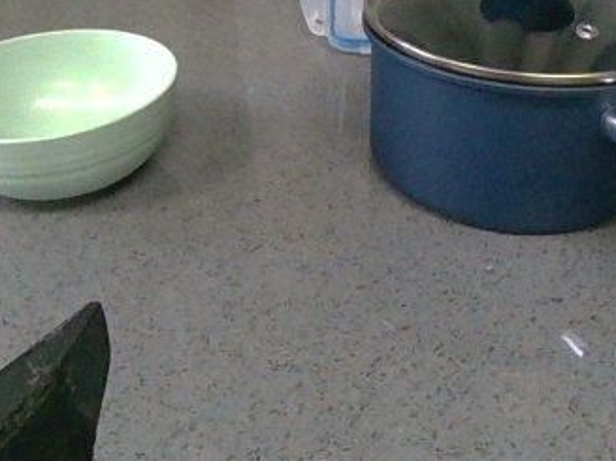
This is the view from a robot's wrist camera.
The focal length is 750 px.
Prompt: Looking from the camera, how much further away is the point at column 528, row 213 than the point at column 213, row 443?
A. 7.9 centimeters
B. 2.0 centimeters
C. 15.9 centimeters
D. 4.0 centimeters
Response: A. 7.9 centimeters

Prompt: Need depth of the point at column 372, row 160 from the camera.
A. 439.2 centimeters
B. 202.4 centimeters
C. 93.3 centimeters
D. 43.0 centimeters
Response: D. 43.0 centimeters

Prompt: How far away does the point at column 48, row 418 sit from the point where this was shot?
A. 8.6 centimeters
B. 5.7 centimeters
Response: A. 8.6 centimeters

